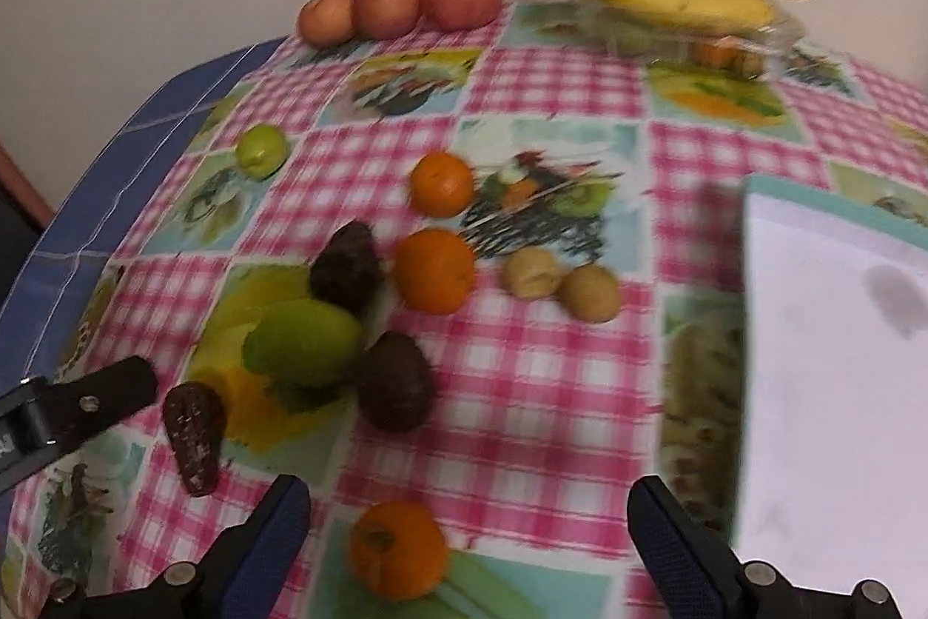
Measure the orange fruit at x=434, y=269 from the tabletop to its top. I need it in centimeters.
Its top is 3.5 centimetres up.

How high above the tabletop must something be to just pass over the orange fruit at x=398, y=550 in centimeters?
Its top is 3.1 centimetres up.

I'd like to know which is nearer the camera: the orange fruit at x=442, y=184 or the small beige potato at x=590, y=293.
I'd say the small beige potato.

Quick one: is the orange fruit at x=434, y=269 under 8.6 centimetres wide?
Yep

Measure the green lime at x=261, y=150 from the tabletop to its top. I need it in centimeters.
It's 3.4 centimetres tall.

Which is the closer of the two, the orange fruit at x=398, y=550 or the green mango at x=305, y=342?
The orange fruit, by the look of it.

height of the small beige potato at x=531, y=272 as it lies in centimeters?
It's 2.1 centimetres tall.

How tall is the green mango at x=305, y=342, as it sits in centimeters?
I'd say 3.4 centimetres.

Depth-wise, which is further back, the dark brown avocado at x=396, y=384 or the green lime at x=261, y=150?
The green lime is further.

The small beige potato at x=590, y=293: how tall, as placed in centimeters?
It stands 2.1 centimetres high.

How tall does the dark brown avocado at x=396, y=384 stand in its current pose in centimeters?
It's 2.8 centimetres tall.

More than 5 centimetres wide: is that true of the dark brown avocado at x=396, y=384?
Nope

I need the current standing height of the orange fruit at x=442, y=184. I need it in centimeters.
Its top is 2.9 centimetres up.

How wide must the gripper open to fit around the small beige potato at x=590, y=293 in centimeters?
Something like 2.7 centimetres.

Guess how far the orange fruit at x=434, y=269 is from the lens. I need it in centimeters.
Maybe 18.7 centimetres.

